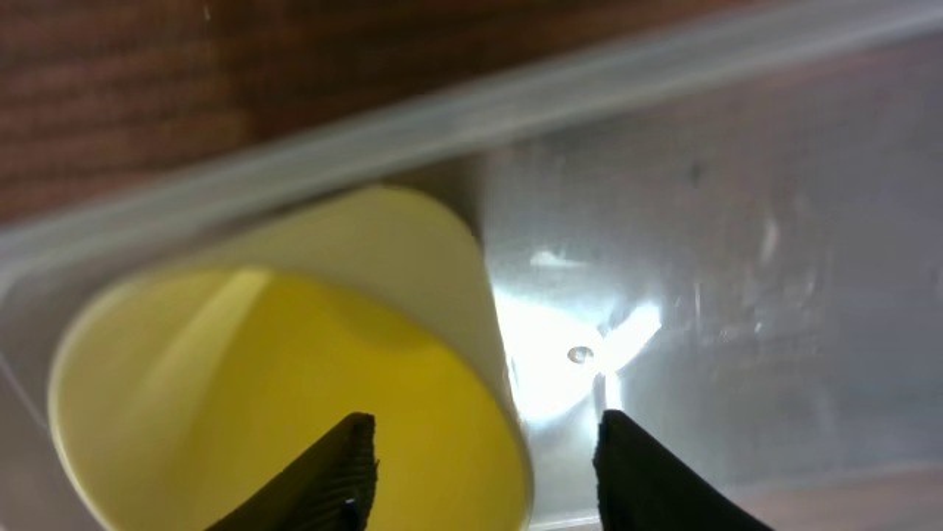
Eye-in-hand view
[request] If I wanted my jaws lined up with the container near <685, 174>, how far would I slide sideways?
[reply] 6 centimetres to the right
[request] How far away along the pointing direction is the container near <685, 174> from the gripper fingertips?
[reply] approximately 7 centimetres
